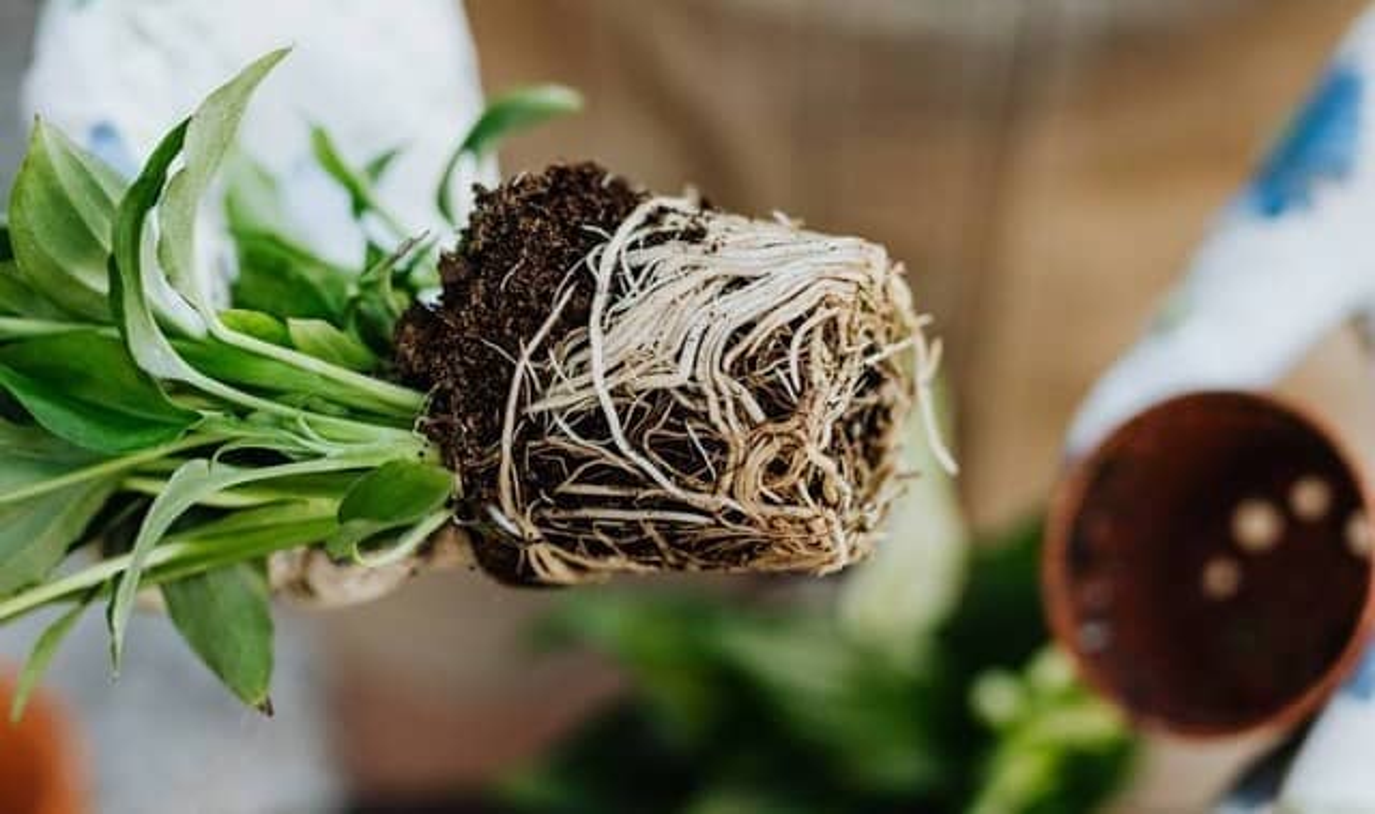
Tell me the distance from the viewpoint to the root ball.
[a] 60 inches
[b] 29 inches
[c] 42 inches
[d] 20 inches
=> [d] 20 inches
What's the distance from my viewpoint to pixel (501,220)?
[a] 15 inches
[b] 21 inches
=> [b] 21 inches
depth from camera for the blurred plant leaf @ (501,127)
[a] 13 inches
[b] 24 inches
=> [b] 24 inches
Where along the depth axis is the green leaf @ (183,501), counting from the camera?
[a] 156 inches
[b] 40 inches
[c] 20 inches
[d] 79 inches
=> [c] 20 inches
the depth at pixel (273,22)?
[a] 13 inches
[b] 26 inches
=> [b] 26 inches
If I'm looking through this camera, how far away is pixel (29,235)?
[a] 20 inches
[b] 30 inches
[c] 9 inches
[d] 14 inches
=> [a] 20 inches
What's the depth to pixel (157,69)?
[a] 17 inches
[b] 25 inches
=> [b] 25 inches
